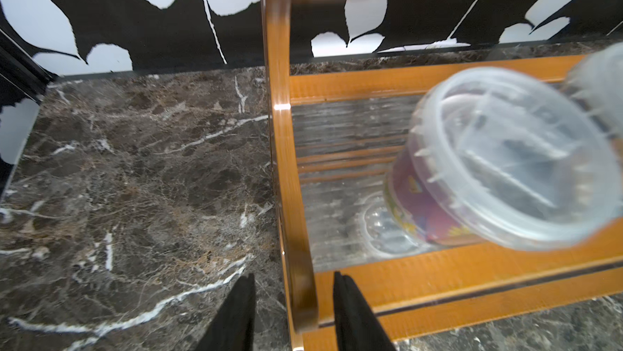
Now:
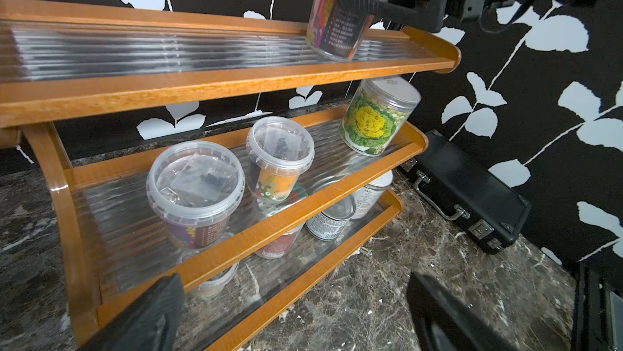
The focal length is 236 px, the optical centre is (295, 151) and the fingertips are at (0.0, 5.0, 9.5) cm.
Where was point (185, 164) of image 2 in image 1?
[473, 109]
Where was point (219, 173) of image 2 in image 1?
[540, 143]
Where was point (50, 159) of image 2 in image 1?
[280, 59]
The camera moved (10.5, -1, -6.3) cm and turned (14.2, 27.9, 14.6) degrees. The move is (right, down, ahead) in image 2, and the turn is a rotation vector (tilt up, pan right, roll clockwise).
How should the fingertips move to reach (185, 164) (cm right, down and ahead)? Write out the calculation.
Match in image 1: (473, 109)
Lens distortion: small
Corrected for the turn = (473, 109) rotated by (-14.2, -27.9, -14.6) degrees = (326, 149)
Shift in x = 326 - 185 = 141 px
Pixels from centre = 326 - 295 = 31 px
Depth = (focal length * move right - pixels from centre * move ahead) / shift = (236 * 10.5 - 31 * (-6.3)) / 141 = (2478 - (-195.3)) / 141 = 2673.3 / 141 = 19.0 cm
Right of the camera = (x - centre x) * depth / focal length = (185 - 295) * 19.0 / 236 = -8.9 cm
Down from the camera = (y - centre y) * depth / focal length = (164 - 151) * 19.0 / 236 = 1.0 cm
Offset = (right, down, depth) - fingertips = (-8.9, 1.0, 19.0) - (0.0, 5.0, 9.5) = (-8.9, -4.0, 9.5) cm
Is that point where the fingertips would close? no
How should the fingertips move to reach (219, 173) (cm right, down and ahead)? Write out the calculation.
Match in image 1: (540, 143)
Lens distortion: small
Corrected for the turn = (540, 143) rotated by (-14.2, -27.9, -14.6) degrees = (372, 164)
Shift in x = 372 - 219 = 153 px
Pixels from centre = 372 - 295 = 77 px
Depth = (focal length * move right - pixels from centre * move ahead) / shift = (236 * 10.5 - 77 * (-6.3)) / 153 = (2478 - (-485.1)) / 153 = 2963.1 / 153 = 19.4 cm
Right of the camera ~ -6.2 cm
Down from the camera ~ 1.6 cm
Offset = (right, down, depth) - fingertips = (-6.2, 1.6, 19.4) - (0.0, 5.0, 9.5) = (-6.2, -3.4, 9.9) cm
Is that point where the fingertips would close? no
